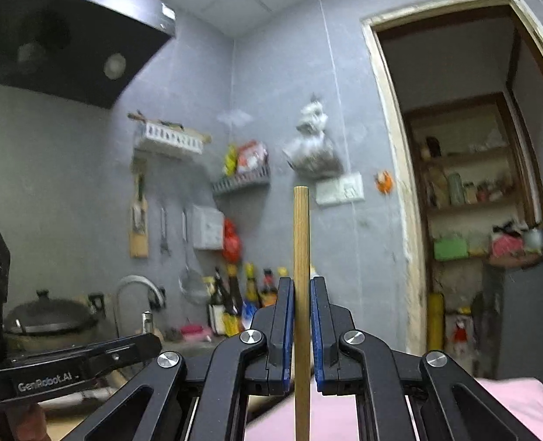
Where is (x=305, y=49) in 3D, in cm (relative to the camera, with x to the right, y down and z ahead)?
(13.8, -77.8, 103.0)

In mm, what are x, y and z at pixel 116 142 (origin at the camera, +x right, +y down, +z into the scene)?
(-564, -273, 817)

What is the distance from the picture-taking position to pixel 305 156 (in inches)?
34.82

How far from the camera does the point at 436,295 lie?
1.480 meters

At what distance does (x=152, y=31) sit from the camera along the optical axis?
0.476 m

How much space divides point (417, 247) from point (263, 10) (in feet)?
4.632

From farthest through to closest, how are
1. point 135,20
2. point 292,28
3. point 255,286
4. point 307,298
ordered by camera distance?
point 292,28 > point 255,286 > point 135,20 > point 307,298

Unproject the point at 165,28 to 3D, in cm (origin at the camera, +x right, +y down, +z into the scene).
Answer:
(-27.3, -46.3, 49.3)

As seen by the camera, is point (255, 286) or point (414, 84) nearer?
point (255, 286)

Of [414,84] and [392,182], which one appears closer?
[392,182]

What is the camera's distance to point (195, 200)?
1.086 m

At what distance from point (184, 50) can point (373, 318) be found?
1415 mm

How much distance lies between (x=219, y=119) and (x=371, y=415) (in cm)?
133.9

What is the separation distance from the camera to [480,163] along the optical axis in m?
1.569

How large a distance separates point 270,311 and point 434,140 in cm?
221.9

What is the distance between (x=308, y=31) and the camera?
1.028 m

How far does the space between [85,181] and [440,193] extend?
2.164 metres

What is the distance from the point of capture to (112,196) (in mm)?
800

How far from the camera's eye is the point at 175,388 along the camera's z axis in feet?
0.198

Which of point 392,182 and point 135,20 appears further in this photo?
point 392,182

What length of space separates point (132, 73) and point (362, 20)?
93.3 centimetres

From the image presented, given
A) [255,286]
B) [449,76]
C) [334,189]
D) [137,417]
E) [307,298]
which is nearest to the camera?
[137,417]

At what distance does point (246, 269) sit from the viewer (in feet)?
3.671
